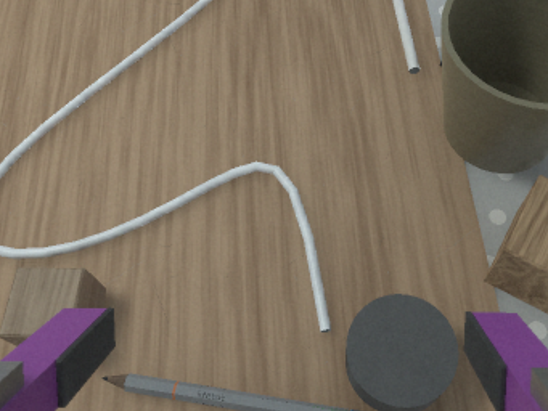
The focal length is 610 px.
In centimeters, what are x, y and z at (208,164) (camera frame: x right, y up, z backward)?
(-3.5, 2.2, -32.5)

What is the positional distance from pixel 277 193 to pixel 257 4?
0.133m

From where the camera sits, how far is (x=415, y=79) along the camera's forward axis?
33.8 centimetres

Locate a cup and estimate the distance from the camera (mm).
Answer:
(531, 56), 308 mm

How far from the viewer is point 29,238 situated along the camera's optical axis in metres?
0.316

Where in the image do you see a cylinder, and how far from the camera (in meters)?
(400,354), 0.250 meters

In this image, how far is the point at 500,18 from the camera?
293 mm

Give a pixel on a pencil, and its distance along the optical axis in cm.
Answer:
(246,402), 26.5 cm

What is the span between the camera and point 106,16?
1.239 feet

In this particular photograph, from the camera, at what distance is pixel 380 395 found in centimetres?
24.3

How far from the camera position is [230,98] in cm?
34.3

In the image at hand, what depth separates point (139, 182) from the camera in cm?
32.4

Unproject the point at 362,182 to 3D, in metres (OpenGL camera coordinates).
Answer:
(0.046, 0.012, -0.313)

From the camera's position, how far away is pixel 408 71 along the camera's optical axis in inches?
13.42

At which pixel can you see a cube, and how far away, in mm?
(47, 299), 268 mm
